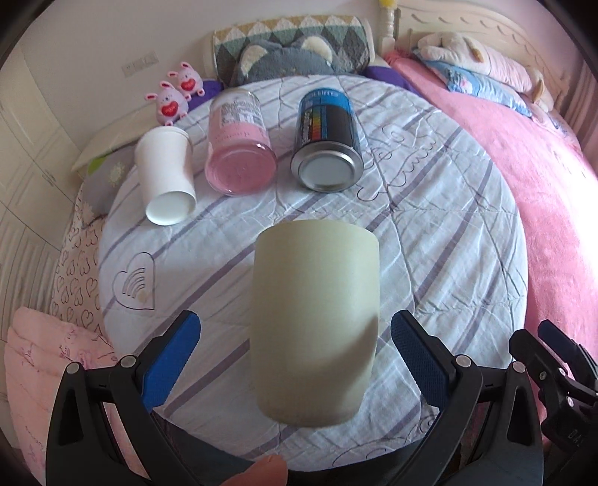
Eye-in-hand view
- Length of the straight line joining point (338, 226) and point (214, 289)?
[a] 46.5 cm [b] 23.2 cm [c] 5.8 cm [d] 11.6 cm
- [d] 11.6 cm
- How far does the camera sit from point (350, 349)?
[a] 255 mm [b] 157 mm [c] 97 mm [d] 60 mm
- [c] 97 mm
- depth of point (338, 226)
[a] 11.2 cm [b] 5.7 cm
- [a] 11.2 cm
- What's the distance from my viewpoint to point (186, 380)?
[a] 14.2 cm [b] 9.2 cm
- [a] 14.2 cm
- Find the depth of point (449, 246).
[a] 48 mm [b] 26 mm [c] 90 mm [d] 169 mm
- [d] 169 mm
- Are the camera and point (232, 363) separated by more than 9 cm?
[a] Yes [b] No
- [a] Yes
